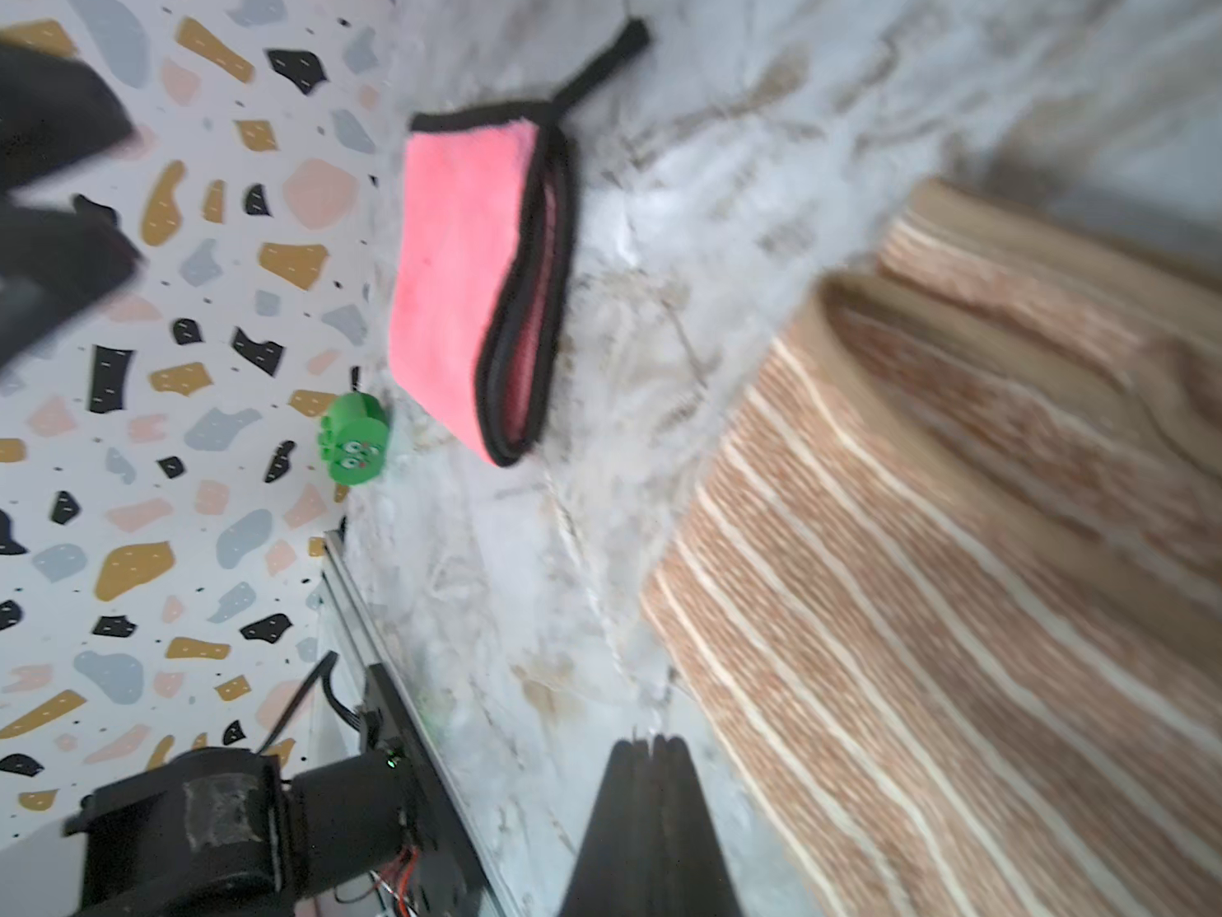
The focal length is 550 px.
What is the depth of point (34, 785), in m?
0.494
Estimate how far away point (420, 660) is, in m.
0.368
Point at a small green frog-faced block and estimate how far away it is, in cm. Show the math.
Position in the image: (353, 437)
Opposite edges: (354, 392), (354, 484)
Size in pixels = 484 - 392 = 92 px
Actual size: about 6.8 cm
Depth = focal length * actual size / size in pixels = 550 * 6.8 / 92 = 40.7 cm
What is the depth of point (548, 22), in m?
0.258
